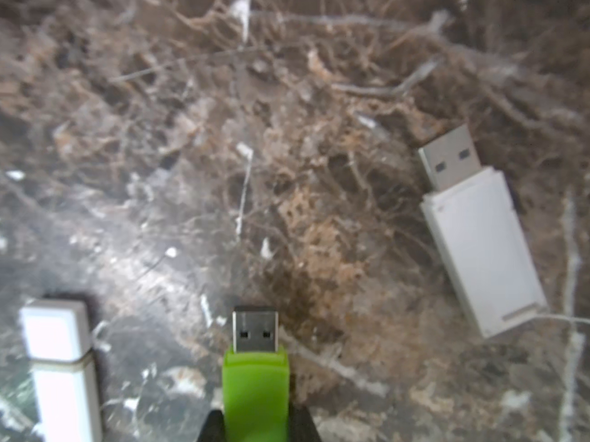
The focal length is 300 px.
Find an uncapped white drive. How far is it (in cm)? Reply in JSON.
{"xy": [477, 235], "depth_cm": 7.9}
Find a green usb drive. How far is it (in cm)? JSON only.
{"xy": [255, 405], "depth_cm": 8.5}
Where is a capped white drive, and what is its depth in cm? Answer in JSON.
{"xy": [65, 380], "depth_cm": 9.9}
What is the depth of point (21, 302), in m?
0.10
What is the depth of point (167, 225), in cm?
9.2
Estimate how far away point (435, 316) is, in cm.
9.3
